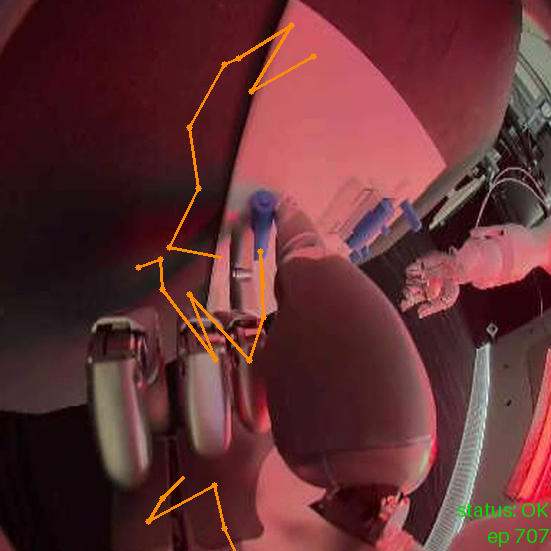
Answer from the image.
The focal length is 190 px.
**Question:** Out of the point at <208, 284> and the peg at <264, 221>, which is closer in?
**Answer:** peg at <264, 221>

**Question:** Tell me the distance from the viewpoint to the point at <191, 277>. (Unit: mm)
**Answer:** 149

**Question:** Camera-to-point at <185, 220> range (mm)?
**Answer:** 102

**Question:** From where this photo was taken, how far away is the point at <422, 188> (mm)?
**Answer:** 295

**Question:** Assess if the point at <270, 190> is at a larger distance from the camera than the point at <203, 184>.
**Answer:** Yes.

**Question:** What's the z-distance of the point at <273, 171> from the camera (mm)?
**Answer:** 111

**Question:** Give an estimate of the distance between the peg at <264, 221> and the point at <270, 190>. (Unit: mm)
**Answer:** 17

